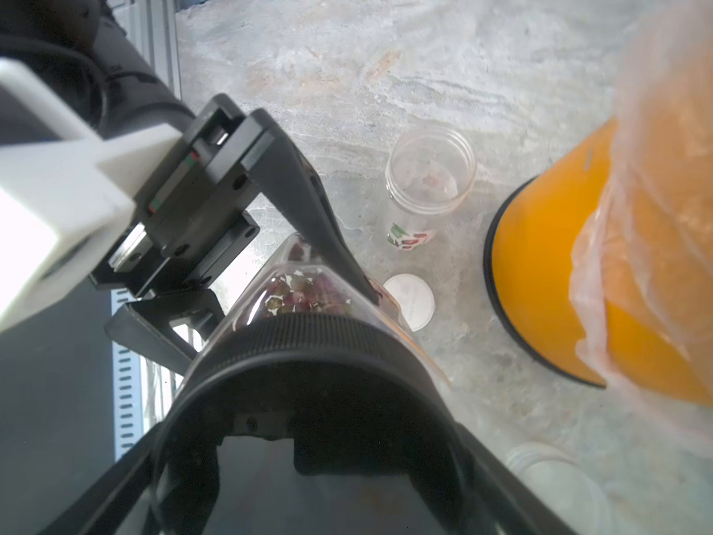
Input: What's the z-distance of pixel (x=530, y=303) from the camera?
(A) 200 mm
(B) 306 mm
(C) 85 mm
(D) 131 mm
Output: (B)
Input: Pixel (x=46, y=178): more than 20 mm from the lens or not?
(A) Yes
(B) No
Output: (A)
Input: Now find how far pixel (x=463, y=430) is from pixel (x=46, y=178).
(A) 118 mm
(B) 70 mm
Output: (A)
Input: I want to know how far pixel (x=489, y=347) is from the camera.
(A) 361 mm
(B) 588 mm
Output: (A)
Input: how far away is pixel (x=640, y=91) from the camera in this shot
(A) 157 mm
(B) 78 mm
Output: (A)
